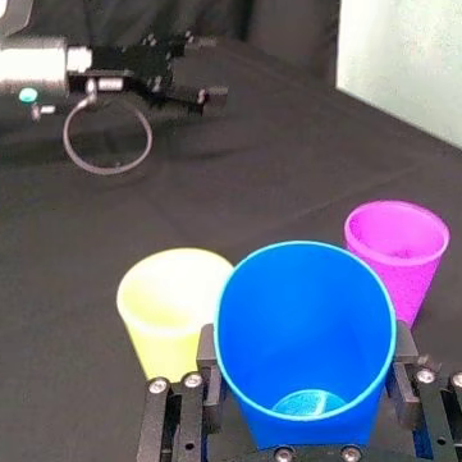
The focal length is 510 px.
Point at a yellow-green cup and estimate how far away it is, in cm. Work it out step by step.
Position in the image: (169, 293)
Opposite edges: (143, 368), (186, 249)
Apparent span = sqrt((186 - 143)^2 + (368 - 249)^2) = 127 px
True span ≈ 6.9 cm
Distance from the camera = focal length * true span / apparent span = 510 * 6.9 / 127 = 27.7 cm
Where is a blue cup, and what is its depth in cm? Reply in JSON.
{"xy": [306, 319], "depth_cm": 19.6}
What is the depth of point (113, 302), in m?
0.374
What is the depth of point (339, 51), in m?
1.154
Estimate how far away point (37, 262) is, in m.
0.408
